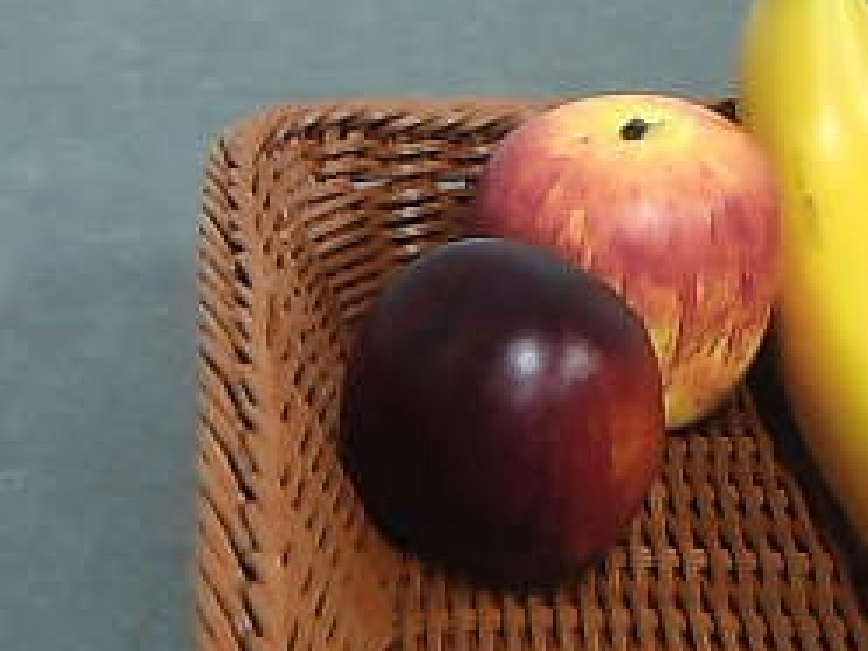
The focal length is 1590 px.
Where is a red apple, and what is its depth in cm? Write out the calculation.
Pixel: (642, 187)
Endpoints: (540, 112), (762, 331)
Size in the image = √((762 - 540)² + (331 - 112)²) = 312 px
Physical size ≈ 6.8 cm
Depth = focal length × physical size / size in the image = 1590 × 6.8 / 312 = 34.7 cm
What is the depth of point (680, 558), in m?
0.33
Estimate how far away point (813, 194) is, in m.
0.35
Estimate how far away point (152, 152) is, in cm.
53.3
